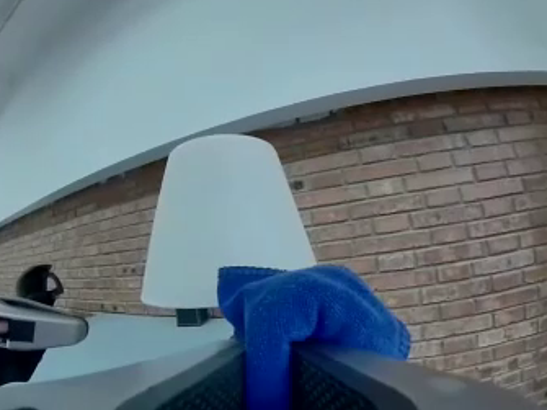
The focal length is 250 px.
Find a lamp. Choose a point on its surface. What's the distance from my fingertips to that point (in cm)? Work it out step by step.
Where the fingertips would meet: at (255, 340), depth ~ 10.7 cm
Lamp: at (227, 208), depth ~ 23.1 cm
Ahead = object depth - fingertip depth = 23.1 - 10.7 = 12.4 cm
Right of the fingertips ~ -3.3 cm
Down from the fingertips ~ -6.9 cm
Total distance = sqrt(ahead**2 + right**2 + down**2) = sqrt(12.4**2 + (-3.3)**2 + (-6.9)**2) = 14.6 cm
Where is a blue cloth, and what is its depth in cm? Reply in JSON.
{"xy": [275, 309], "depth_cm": 9.8}
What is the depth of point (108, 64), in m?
1.08
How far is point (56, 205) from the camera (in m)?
1.35
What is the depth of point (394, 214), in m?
0.74
